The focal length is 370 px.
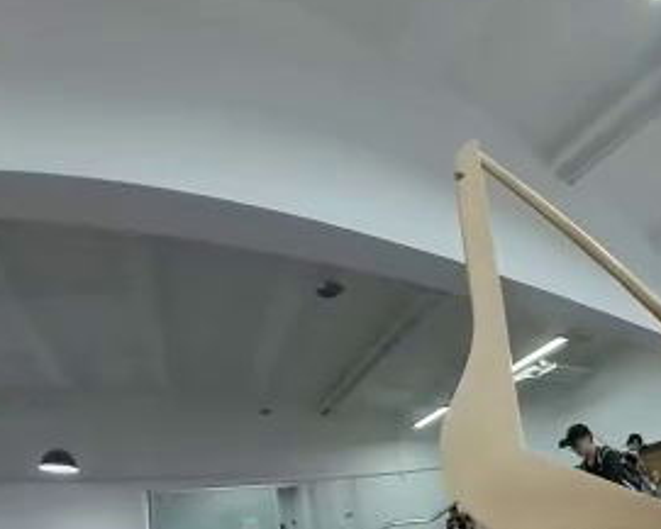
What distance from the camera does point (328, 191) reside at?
1.520 m

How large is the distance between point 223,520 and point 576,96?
6.289 meters

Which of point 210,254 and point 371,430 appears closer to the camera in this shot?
point 210,254

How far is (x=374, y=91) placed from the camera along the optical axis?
7.124 feet

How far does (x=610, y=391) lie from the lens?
3857 millimetres

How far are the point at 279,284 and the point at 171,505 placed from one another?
12.186ft

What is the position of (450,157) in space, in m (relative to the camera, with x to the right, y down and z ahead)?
(0.623, -0.628, 2.087)

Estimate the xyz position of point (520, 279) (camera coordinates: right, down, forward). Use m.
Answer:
(0.902, 0.032, 1.669)

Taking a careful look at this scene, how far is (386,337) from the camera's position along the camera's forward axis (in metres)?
4.032

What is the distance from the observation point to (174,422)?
15.986ft

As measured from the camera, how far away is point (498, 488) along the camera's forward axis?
0.490ft

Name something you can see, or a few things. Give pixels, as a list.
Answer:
- hanger (489, 430)

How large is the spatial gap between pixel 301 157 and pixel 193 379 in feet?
12.392

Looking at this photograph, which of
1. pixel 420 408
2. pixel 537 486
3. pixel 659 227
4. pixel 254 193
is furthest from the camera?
pixel 420 408

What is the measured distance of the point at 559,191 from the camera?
97.15 inches

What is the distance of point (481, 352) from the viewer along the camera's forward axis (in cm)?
20.3

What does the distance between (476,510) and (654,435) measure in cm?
521.6

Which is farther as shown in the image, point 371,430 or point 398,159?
point 371,430
